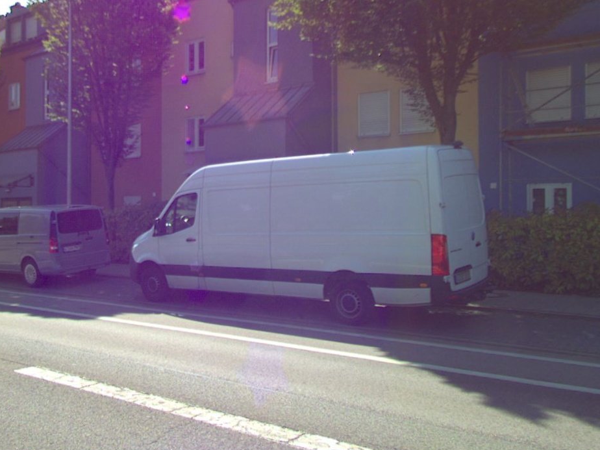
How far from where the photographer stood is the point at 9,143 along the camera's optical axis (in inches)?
1122

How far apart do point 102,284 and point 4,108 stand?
17.6 meters

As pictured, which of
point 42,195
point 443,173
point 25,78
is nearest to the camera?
point 443,173

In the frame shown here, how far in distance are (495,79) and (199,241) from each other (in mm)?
9510

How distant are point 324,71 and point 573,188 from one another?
7055mm

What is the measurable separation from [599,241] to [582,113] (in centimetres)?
504

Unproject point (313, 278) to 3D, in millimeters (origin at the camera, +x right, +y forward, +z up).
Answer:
(188, 10604, -839)

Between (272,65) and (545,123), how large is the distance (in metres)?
7.58

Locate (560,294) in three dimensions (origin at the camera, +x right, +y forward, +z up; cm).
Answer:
(457, 1271, -120)

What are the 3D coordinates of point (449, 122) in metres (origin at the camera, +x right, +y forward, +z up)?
(3.28, 15.32, 2.25)

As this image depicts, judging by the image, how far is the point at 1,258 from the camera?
1528 cm

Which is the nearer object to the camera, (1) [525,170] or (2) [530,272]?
(2) [530,272]

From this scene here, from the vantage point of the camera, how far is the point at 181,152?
22.9 metres

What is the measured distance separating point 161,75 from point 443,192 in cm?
1297

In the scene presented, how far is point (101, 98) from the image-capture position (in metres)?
20.8

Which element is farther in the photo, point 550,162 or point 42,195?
point 42,195

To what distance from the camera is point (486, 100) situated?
17447 millimetres

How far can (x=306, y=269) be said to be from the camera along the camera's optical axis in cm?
1066

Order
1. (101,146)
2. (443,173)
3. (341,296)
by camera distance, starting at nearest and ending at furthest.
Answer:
(443,173)
(341,296)
(101,146)

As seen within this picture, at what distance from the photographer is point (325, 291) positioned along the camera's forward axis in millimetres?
10519

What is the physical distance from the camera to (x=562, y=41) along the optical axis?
1564 cm

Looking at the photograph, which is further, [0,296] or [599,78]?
[599,78]

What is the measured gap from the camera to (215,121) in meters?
22.1
